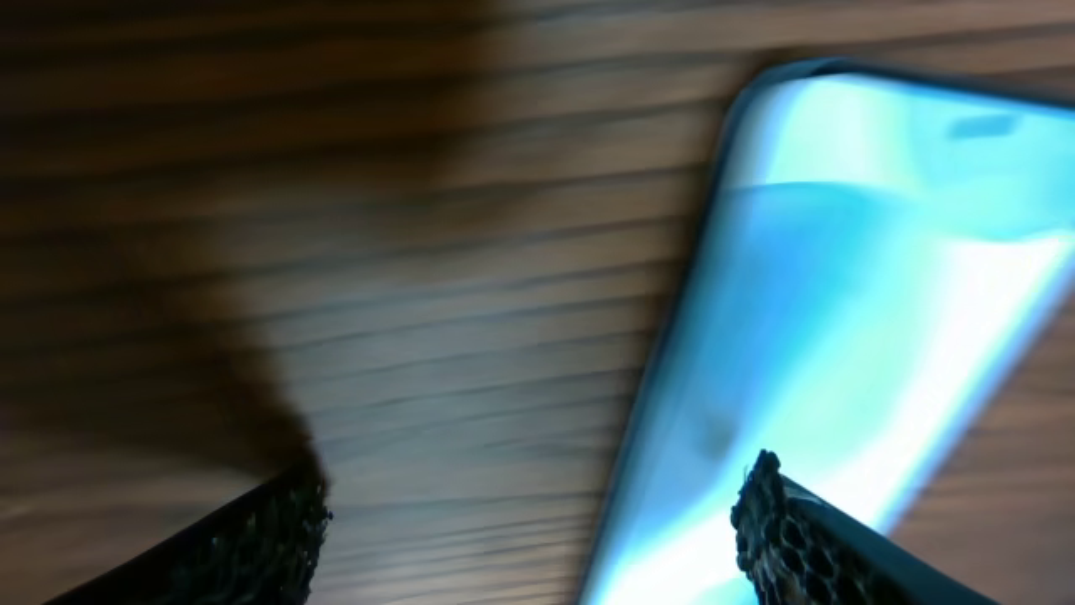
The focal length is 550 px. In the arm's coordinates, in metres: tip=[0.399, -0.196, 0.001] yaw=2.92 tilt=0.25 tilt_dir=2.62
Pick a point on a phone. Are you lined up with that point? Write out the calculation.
Phone: at (879, 276)
Going straight down, the gripper lands at: (521, 454)
Offset right in the image ≈ 0.061 m
Offset up in the image ≈ 0.036 m
Image right, in the arm's axes = (cos(yaw), sin(yaw)) = (cos(2.92), sin(2.92)) = (-0.976, 0.220)
Image up, in the arm's axes = (-sin(yaw), cos(yaw)) = (-0.220, -0.976)
Move = offset right × image right + offset up × image up = 0.061 × (-0.976, 0.220) + 0.036 × (-0.220, -0.976) = (-0.067, -0.022) m
Goal = tip + move = (0.399, -0.196) + (-0.067, -0.022) = (0.332, -0.218) m
Length of the move = √((-0.067)² + (-0.022)²) = 0.071 m
Lined up (within 0.02 m)? 0.071 ≥ 0.02, so no
